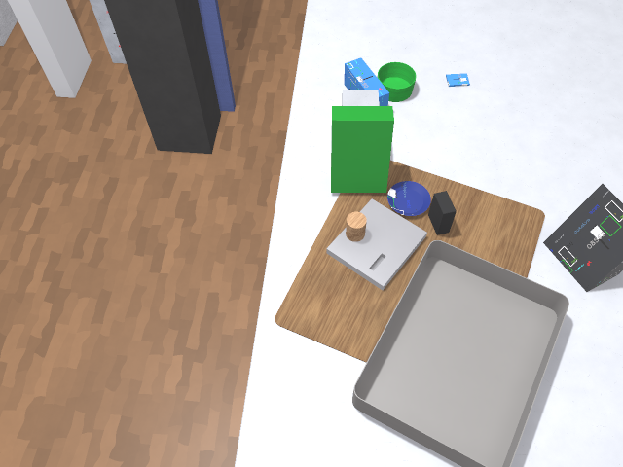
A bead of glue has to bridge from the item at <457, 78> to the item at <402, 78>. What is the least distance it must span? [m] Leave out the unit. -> 0.089
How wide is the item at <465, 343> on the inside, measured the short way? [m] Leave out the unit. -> 0.267
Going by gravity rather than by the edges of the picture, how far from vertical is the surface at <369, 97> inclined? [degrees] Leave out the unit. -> 90
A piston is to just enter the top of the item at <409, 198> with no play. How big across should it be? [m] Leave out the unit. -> 0.089
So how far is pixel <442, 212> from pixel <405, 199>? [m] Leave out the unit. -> 0.125
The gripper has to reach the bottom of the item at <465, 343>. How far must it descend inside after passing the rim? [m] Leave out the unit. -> 0.061
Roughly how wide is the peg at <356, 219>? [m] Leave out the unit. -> 0.039
